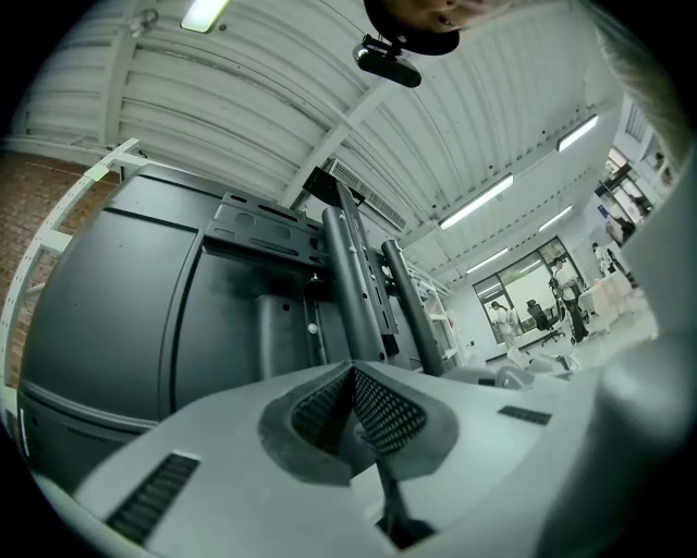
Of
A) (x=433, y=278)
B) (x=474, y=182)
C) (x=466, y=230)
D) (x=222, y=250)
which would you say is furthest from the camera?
(x=433, y=278)

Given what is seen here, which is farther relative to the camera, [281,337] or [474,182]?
[474,182]

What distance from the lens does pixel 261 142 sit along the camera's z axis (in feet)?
3.638

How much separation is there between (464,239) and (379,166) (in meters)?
2.571

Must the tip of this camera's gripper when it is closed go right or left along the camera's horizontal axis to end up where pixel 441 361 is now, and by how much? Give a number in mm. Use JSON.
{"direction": "right", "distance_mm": 199}

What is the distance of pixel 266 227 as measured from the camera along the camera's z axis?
250 millimetres

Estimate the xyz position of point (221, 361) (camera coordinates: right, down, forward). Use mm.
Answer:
(-171, 110, 176)

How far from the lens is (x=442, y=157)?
4.778 feet

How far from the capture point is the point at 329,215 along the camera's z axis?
328 mm

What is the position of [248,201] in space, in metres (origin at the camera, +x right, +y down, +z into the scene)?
(-0.178, -0.142, 0.252)

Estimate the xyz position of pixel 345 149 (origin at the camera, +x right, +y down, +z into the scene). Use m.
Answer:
(-0.024, -1.247, 1.328)

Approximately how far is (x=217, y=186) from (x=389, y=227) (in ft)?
6.340

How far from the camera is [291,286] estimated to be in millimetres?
290

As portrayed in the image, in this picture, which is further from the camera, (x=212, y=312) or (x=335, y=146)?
(x=335, y=146)

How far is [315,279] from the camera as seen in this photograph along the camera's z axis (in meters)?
0.280

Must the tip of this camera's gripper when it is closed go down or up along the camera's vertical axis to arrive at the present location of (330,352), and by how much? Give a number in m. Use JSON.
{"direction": "down", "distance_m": 0.067}

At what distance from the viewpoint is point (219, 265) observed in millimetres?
243

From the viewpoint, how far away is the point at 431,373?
0.305 meters

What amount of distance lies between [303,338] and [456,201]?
9.105 feet

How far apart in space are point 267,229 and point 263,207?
0.193ft

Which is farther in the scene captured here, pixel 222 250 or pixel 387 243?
pixel 387 243

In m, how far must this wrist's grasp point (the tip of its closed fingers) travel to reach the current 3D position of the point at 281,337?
0.160

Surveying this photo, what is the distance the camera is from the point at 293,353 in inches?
8.72

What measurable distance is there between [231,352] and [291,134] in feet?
5.601

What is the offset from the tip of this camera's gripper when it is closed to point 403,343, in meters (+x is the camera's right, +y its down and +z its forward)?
(0.135, 0.113, 0.289)

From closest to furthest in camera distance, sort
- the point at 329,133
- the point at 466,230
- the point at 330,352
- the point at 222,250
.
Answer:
the point at 222,250 < the point at 330,352 < the point at 329,133 < the point at 466,230

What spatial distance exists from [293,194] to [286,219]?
145.6 centimetres
